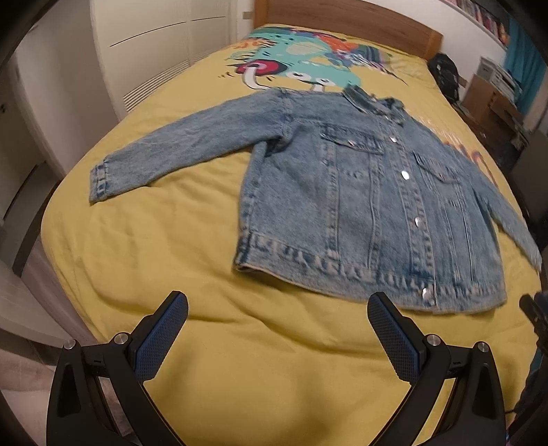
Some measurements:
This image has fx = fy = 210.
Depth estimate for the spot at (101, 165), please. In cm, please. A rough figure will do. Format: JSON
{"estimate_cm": 31}
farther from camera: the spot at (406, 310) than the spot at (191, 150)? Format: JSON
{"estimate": false}
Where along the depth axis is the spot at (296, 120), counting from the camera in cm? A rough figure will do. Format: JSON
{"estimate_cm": 38}
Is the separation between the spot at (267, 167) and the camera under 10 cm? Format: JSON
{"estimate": false}
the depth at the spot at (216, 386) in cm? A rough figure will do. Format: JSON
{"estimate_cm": 17}
